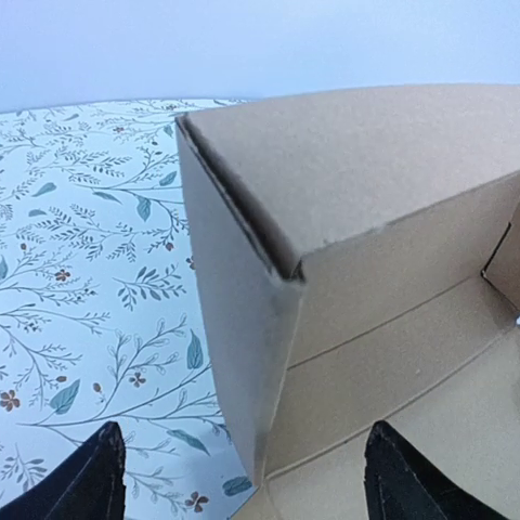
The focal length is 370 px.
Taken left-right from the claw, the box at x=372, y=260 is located 2.7 inches to the right.
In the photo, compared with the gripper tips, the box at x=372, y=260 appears higher.
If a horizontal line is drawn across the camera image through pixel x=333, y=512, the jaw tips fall above it.
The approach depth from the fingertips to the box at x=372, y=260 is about 4.3 inches.
